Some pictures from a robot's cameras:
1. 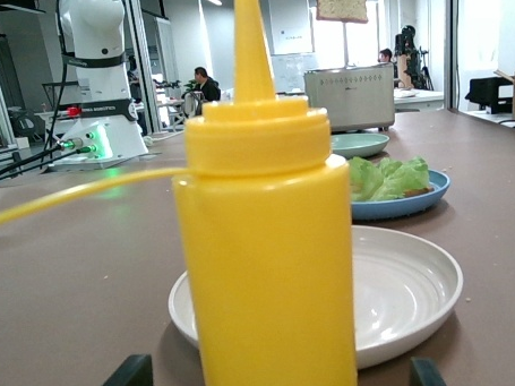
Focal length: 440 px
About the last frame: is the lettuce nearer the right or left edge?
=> Right.
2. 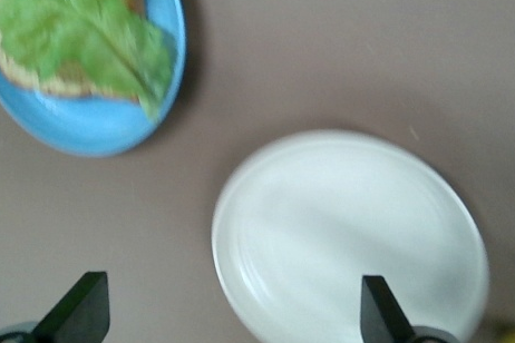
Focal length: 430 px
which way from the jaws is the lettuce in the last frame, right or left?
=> Left.
